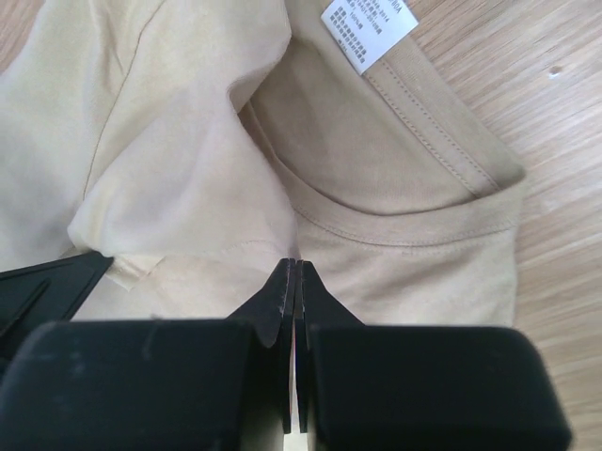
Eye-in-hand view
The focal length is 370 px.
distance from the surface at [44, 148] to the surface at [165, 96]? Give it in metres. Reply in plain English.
The surface at [44, 148] and the surface at [165, 96] sit about 0.116 m from each other.
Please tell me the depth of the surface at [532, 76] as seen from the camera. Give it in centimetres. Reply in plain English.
From the lens, the surface at [532, 76] is about 15.0 cm away.
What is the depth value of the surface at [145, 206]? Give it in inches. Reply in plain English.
The surface at [145, 206] has a depth from the camera of 8.4 in.
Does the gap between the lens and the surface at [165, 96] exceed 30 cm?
No
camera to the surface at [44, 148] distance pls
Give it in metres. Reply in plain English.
The depth of the surface at [44, 148] is 0.250 m.
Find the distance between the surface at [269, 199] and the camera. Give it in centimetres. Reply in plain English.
The surface at [269, 199] has a depth from the camera of 18.5 cm.
